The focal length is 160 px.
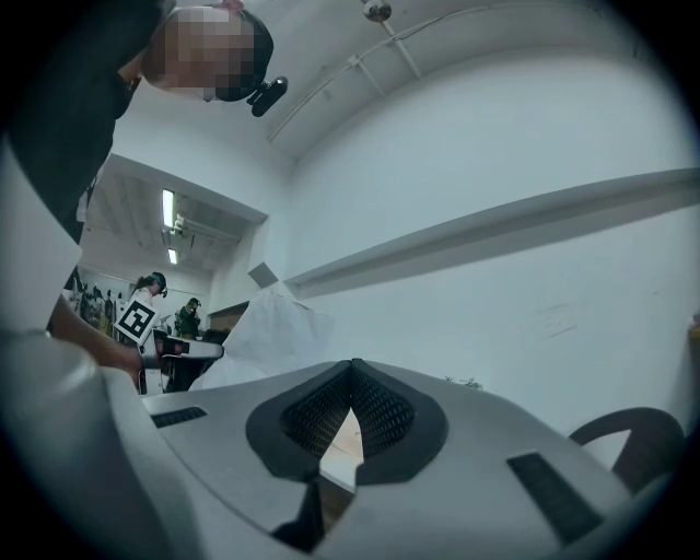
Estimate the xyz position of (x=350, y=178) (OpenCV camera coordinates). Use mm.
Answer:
(-6, -716, 1080)

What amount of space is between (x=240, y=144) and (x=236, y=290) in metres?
2.09

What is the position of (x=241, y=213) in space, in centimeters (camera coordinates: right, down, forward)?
(-109.5, -65.1, 141.6)

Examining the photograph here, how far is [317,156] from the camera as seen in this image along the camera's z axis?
153.1cm

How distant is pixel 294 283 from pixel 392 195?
41.35 inches

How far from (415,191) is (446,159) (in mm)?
245

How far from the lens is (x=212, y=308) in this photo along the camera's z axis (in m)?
3.90

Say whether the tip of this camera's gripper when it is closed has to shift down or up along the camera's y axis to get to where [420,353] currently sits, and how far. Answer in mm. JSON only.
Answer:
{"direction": "down", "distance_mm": 304}

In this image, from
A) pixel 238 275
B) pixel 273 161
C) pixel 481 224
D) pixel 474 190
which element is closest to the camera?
pixel 474 190

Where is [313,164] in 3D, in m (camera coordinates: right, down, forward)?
(-0.402, -1.215, 1.537)

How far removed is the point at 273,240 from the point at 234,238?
2.57m

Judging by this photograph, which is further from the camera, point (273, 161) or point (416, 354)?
point (273, 161)

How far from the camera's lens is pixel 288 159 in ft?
5.83

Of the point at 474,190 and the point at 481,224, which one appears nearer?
the point at 474,190

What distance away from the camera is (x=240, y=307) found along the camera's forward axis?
2.43 metres

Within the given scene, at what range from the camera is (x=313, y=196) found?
134.3 cm

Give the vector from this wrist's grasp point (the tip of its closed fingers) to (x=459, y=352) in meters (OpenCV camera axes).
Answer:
(0.481, 0.269, 0.510)

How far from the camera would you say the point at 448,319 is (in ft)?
2.23

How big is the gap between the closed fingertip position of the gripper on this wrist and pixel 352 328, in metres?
0.93

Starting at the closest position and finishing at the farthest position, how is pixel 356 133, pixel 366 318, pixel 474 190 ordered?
pixel 474 190 → pixel 366 318 → pixel 356 133

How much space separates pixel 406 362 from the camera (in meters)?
0.75

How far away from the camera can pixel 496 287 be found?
0.58m

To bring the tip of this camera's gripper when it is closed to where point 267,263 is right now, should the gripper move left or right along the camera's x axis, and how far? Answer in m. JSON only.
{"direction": "left", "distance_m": 0.688}

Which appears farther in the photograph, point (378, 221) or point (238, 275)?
point (238, 275)

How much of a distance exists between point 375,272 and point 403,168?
2.048 ft

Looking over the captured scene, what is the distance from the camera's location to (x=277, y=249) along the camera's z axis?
1375 mm

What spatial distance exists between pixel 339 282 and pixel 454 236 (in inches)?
30.00
